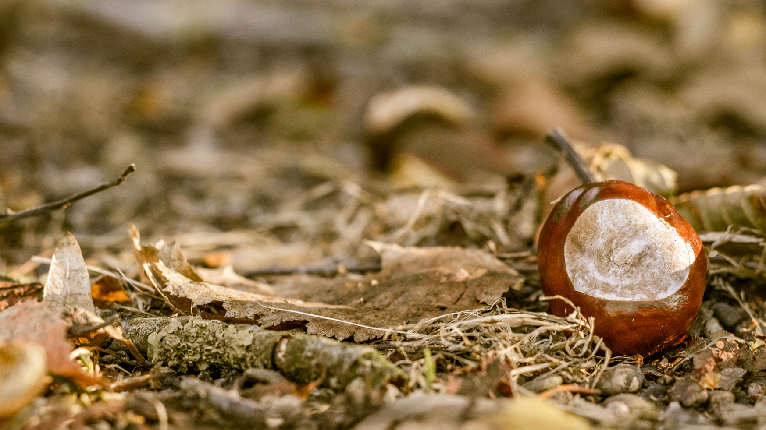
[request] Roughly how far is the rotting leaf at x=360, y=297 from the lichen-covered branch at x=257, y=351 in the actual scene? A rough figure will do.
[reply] 0.03m
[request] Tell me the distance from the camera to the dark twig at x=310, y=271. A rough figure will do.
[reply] 0.19m
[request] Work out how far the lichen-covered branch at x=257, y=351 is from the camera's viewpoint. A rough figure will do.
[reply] 0.14m
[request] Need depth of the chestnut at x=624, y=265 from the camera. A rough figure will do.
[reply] 0.14m
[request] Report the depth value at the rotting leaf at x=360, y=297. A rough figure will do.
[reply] 0.17m
